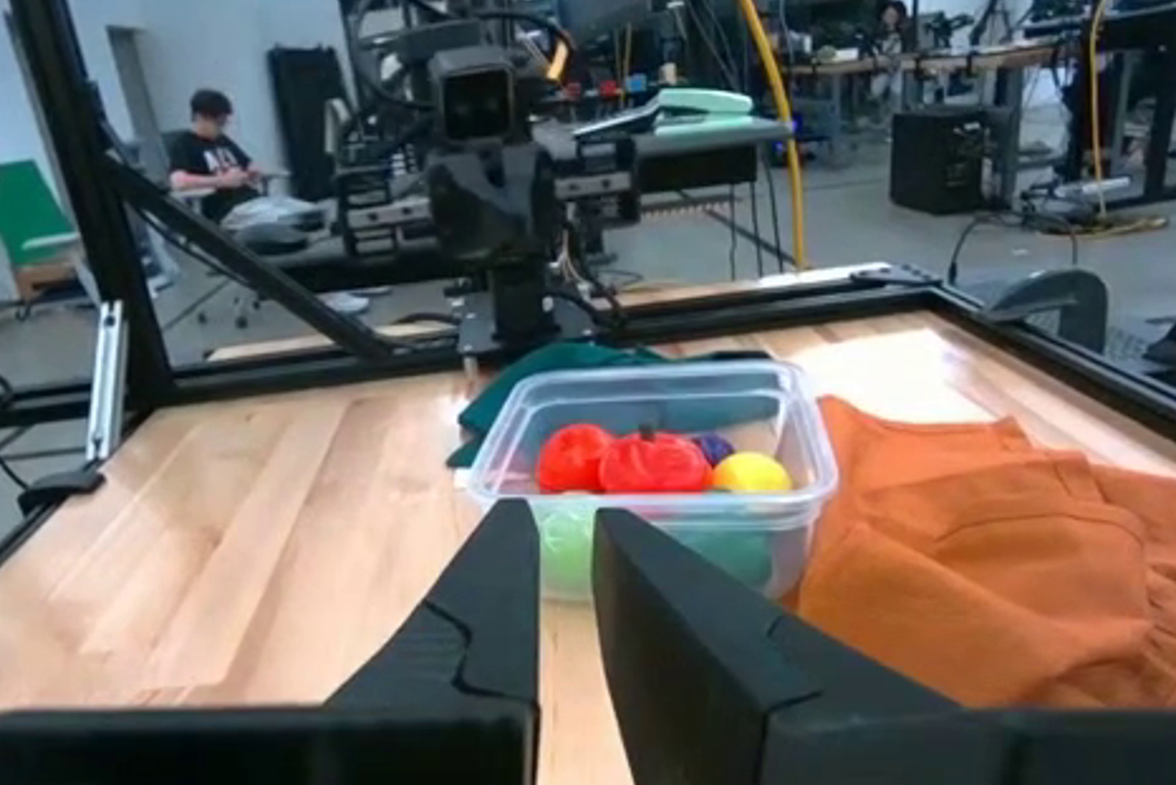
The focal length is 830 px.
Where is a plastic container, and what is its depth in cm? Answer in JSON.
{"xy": [745, 402], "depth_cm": 49.9}
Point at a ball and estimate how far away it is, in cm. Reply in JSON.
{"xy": [745, 473], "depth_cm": 42.2}
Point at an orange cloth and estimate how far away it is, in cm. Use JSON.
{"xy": [1048, 581], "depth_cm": 31.4}
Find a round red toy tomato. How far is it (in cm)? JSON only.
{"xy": [571, 453], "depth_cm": 45.4}
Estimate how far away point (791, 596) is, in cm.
36.7
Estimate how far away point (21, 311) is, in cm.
464.6
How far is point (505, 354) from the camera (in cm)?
74.2
